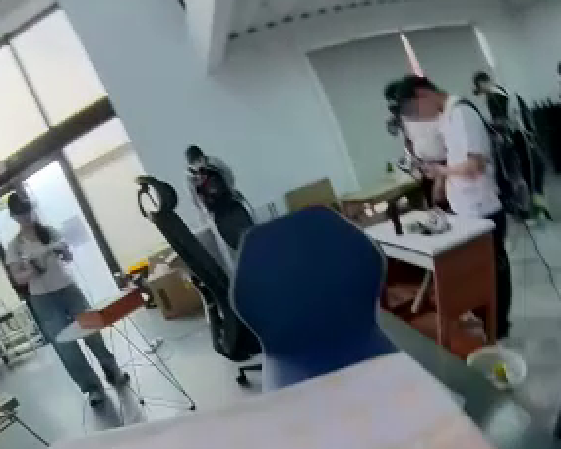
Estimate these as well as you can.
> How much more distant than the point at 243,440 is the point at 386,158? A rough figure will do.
I'd say 377 centimetres.
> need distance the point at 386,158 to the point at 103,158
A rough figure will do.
Best guess: 353 centimetres.
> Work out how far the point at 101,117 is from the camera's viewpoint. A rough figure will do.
Close to 325 centimetres.
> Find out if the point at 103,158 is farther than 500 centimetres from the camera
No.
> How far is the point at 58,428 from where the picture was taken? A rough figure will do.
About 124 centimetres.
